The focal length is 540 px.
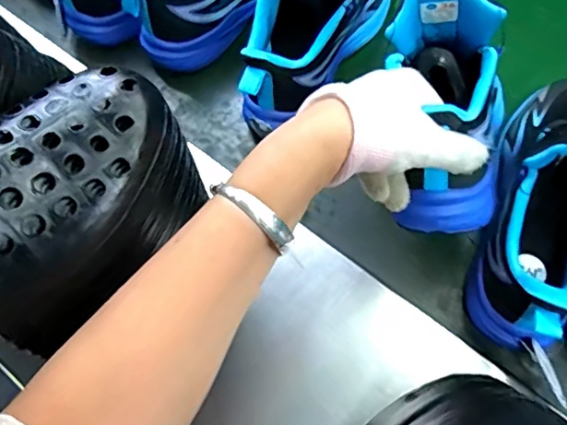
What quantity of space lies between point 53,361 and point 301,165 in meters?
0.15

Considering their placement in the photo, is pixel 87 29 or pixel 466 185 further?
pixel 87 29

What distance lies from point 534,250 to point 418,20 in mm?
207

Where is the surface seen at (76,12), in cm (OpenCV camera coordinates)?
(-21.4, -20.9, 57.4)

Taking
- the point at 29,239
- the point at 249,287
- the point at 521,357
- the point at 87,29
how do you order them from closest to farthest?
the point at 29,239
the point at 249,287
the point at 521,357
the point at 87,29

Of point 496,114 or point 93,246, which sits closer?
point 93,246

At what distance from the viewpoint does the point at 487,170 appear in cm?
37.5

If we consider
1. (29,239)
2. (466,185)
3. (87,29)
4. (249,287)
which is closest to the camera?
(29,239)

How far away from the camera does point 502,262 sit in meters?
0.38

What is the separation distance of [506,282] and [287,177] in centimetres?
19.3

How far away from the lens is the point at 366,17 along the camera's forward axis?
53.4cm

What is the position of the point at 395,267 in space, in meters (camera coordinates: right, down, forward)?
(0.100, 0.049, 0.480)

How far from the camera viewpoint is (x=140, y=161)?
299 millimetres

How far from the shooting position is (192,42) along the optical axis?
21.64 inches

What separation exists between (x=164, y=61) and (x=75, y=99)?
283 millimetres

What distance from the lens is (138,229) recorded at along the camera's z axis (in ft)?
1.01

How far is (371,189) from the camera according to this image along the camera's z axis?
1.188 feet

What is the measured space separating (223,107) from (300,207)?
0.28 m

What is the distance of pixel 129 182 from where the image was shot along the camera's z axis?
296 mm

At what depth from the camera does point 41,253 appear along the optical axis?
0.28 meters

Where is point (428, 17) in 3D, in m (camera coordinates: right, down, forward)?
(0.109, -0.148, 0.396)

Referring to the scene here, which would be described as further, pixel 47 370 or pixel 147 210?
pixel 147 210

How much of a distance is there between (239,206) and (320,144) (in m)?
0.05
